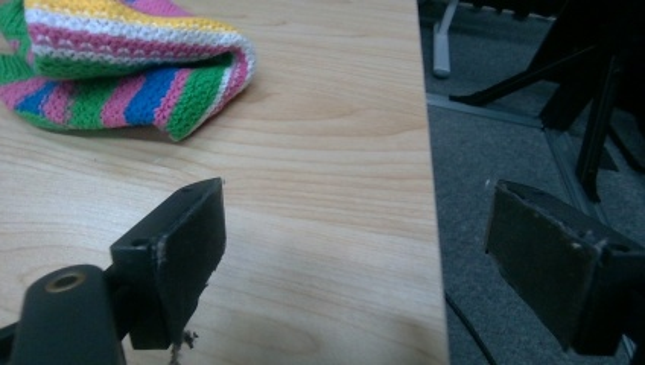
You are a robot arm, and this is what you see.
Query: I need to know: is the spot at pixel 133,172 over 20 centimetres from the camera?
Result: no
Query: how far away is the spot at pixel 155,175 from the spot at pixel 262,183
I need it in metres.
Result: 0.048
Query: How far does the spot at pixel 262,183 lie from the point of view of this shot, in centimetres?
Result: 15.3
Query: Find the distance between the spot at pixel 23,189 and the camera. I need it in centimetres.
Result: 13.8
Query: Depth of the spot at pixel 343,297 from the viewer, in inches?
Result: 4.8
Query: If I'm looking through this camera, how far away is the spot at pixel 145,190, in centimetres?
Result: 14.4
